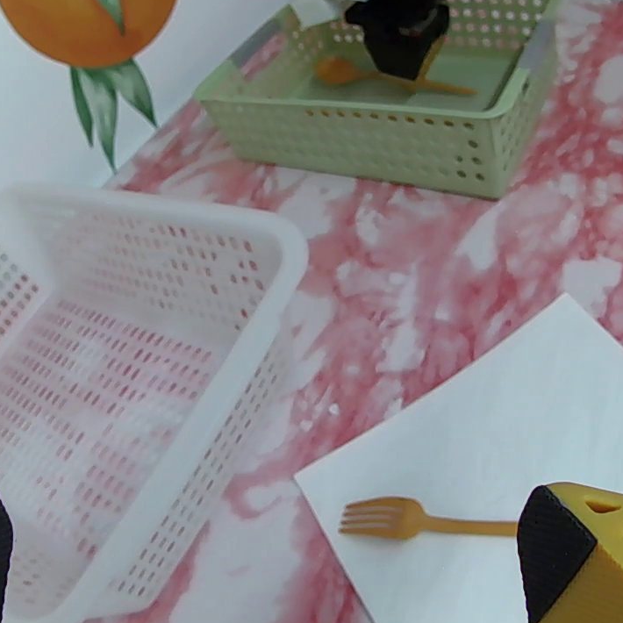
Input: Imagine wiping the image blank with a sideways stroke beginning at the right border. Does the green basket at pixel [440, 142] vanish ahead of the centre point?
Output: yes
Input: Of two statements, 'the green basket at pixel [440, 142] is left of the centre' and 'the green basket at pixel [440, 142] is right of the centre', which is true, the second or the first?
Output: the second
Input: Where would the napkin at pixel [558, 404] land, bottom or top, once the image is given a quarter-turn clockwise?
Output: bottom
